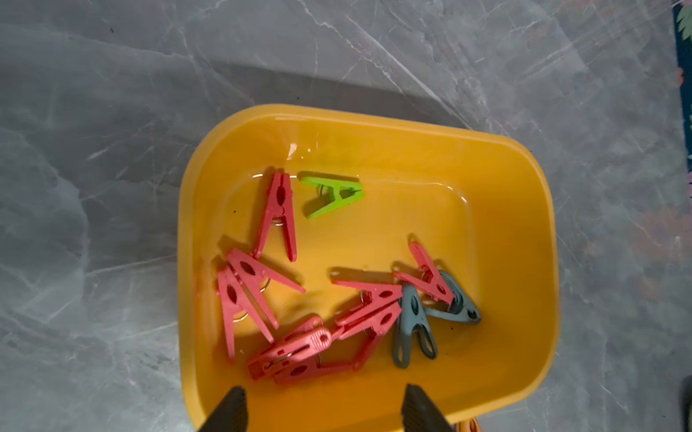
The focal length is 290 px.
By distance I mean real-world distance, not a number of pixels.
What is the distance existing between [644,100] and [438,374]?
486 mm

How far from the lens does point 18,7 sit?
159 millimetres

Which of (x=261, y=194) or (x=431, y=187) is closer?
(x=261, y=194)

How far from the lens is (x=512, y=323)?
0.755 feet

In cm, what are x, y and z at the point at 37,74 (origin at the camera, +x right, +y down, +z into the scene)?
(-17.2, -7.4, 15.9)

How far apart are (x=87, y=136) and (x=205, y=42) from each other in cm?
9.2

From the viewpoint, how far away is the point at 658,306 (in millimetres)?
399

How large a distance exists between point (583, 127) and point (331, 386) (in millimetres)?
397

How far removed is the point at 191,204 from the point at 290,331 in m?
0.106

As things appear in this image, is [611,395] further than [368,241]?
Yes

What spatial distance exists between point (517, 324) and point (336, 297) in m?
0.141

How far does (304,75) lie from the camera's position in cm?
22.6

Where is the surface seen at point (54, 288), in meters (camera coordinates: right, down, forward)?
(-0.160, 0.037, 0.150)

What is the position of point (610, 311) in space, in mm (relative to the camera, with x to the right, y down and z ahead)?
(310, 106, 355)

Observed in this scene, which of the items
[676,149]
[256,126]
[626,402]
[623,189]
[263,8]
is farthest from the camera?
[676,149]

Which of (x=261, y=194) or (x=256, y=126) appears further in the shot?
(x=261, y=194)

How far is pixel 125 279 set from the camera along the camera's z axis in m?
0.164

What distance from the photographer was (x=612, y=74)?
407 millimetres

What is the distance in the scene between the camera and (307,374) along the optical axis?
187 millimetres

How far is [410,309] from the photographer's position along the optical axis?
222 millimetres

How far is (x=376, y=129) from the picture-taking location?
17.0 centimetres

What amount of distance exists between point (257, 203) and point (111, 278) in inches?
3.67

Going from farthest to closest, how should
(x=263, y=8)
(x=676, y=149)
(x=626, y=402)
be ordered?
(x=676, y=149), (x=626, y=402), (x=263, y=8)
